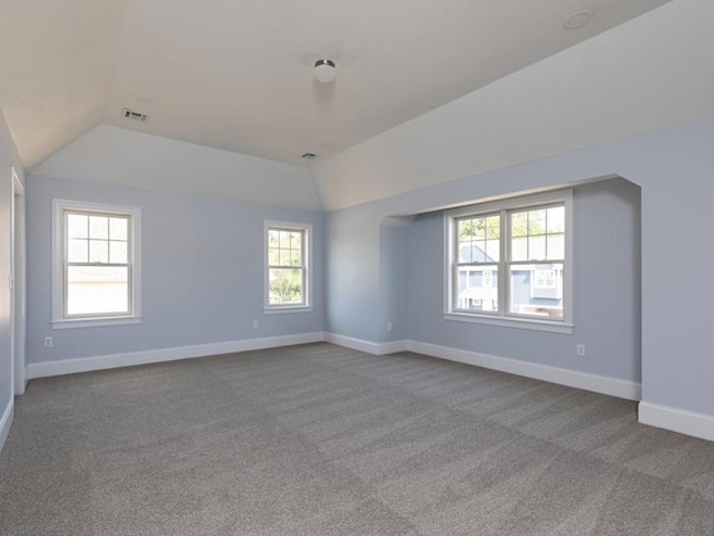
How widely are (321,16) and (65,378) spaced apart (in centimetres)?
482

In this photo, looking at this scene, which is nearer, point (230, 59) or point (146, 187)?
point (230, 59)

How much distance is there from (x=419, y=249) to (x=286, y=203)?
93.1 inches

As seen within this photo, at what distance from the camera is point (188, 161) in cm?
529

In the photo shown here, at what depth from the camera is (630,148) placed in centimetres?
322

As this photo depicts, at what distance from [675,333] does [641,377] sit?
0.54m

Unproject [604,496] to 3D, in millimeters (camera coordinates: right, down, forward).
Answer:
(1378, 1272, 2122)

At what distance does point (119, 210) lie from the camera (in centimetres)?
527

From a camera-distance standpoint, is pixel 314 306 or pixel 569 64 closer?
pixel 569 64

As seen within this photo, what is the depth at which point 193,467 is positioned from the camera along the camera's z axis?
2.53 metres

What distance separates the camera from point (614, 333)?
12.5 ft

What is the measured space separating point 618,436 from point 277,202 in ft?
17.8

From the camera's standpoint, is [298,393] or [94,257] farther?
[94,257]

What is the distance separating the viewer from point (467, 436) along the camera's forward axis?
9.65ft

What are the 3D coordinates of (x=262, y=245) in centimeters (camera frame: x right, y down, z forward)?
(-155, -37, 646)

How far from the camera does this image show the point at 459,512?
6.57 ft

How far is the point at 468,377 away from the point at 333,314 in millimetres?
2935

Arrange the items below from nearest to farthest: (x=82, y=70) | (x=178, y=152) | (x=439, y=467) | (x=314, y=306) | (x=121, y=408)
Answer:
(x=439, y=467), (x=82, y=70), (x=121, y=408), (x=178, y=152), (x=314, y=306)

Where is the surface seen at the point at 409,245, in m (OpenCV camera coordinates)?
(0.85, -0.36, 6.21)

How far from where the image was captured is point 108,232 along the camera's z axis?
5.29 m

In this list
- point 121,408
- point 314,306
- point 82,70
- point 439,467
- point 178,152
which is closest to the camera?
point 439,467

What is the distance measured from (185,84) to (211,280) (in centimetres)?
314

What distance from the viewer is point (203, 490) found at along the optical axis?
7.42 feet
